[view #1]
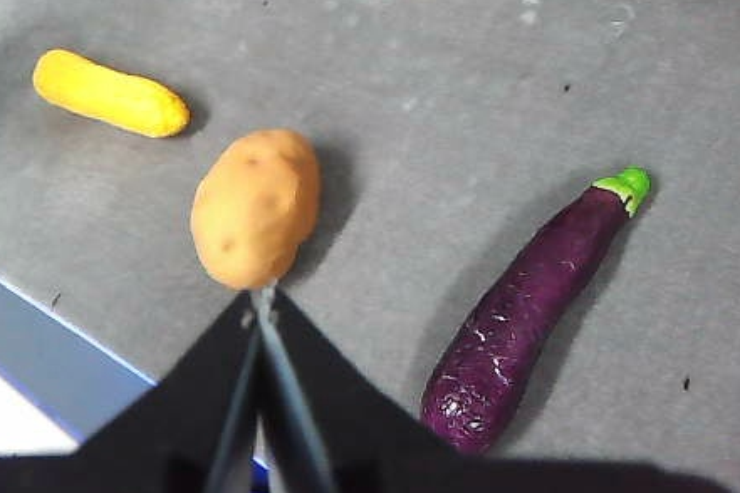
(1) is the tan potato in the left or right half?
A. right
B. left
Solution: B
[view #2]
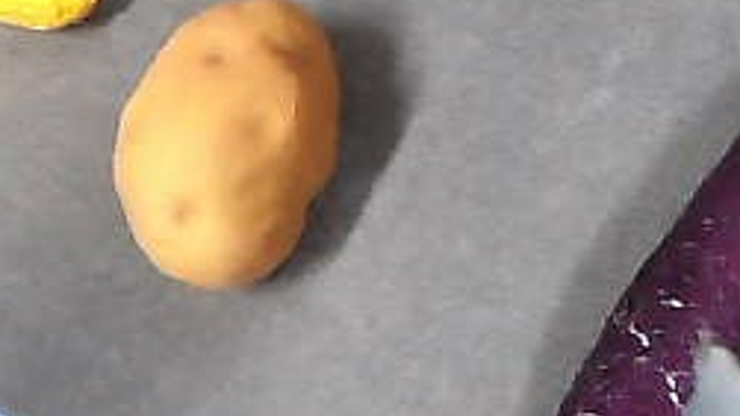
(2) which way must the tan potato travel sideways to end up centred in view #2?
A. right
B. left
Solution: A
